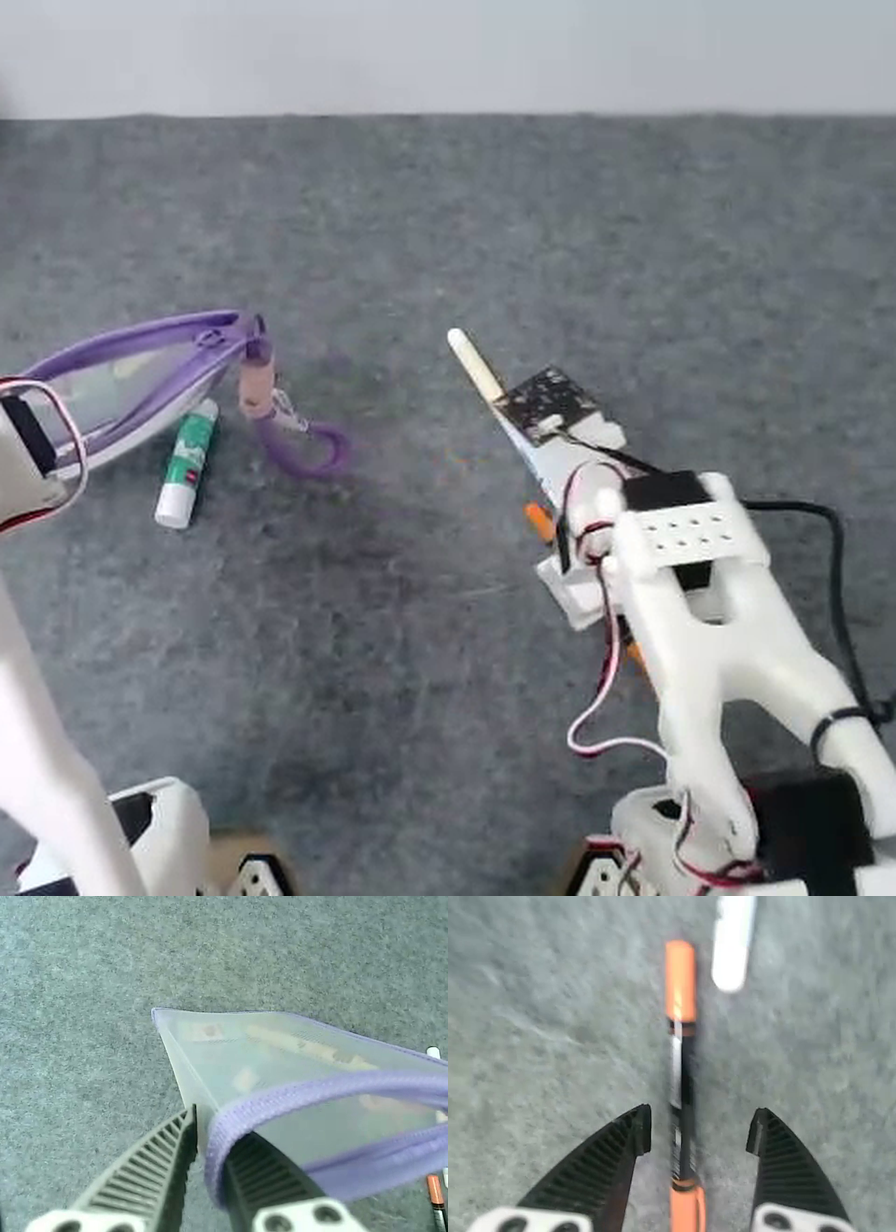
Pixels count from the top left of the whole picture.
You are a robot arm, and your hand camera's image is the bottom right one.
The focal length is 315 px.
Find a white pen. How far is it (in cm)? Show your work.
Location: (733, 938)
Endpoints: (713, 941), (751, 945)
Size in pixels = √((751 - 713)² + (945 - 941)²) = 38 px
Physical size ≈ 1.5 cm
Depth = focal length × physical size / size in pixels = 315 × 1.5 / 38 = 12.4 cm
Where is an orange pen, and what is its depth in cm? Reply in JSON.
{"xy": [678, 1036], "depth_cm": 12.5}
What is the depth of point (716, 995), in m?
0.13
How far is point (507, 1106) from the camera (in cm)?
13.7
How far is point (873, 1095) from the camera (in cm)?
14.3
